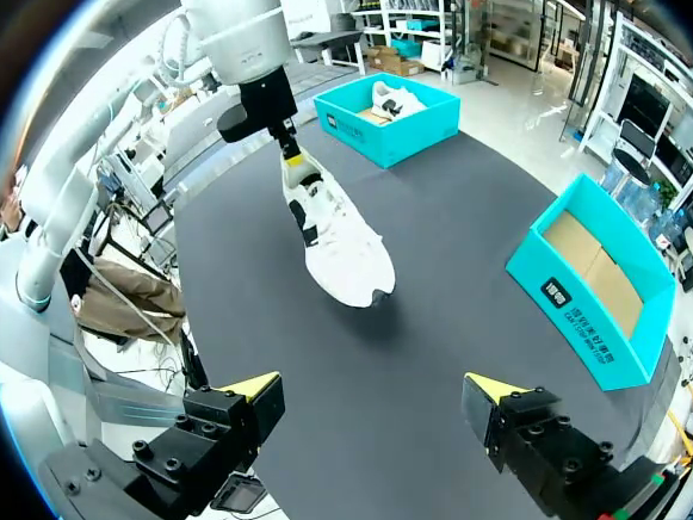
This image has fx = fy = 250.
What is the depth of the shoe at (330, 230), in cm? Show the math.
True size ≈ 9.7 cm
Endpoints: (305, 251), (356, 210)
Apparent size = √((356 - 305)² + (251 - 210)²) = 65 px
Depth = focal length · true size / apparent size = 250 · 9.7 / 65 = 37.3 cm
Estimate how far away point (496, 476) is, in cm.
31.1
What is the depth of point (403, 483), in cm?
33.3
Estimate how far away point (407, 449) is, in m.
0.36
